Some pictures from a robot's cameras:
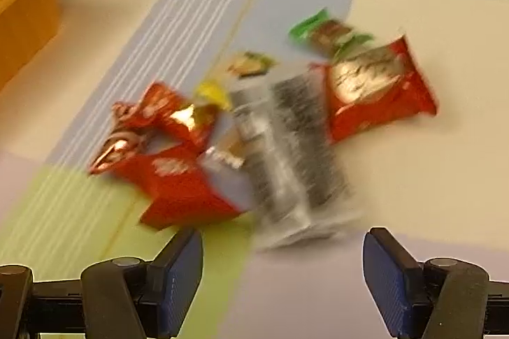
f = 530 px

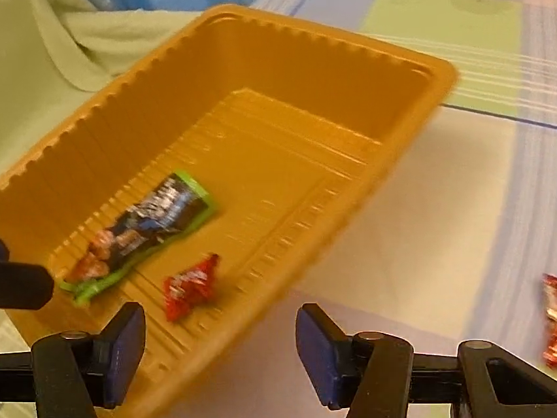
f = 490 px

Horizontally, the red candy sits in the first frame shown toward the right.
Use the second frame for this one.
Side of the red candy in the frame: left.
